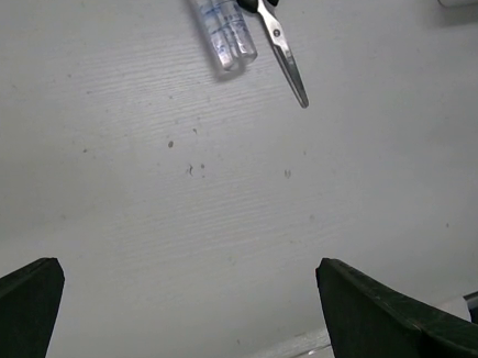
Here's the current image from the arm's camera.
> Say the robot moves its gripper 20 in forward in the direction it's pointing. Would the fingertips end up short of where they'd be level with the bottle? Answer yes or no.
no
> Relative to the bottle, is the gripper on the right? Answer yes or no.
no
